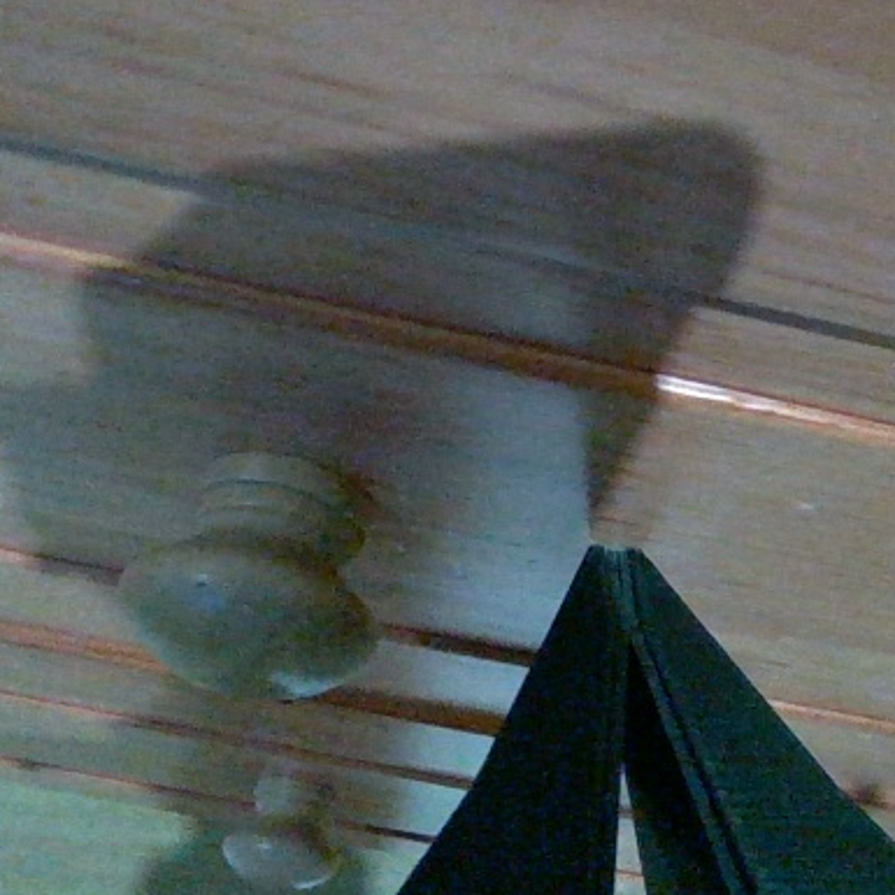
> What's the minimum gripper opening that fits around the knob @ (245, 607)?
1 inch.
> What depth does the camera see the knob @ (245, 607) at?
3 inches.
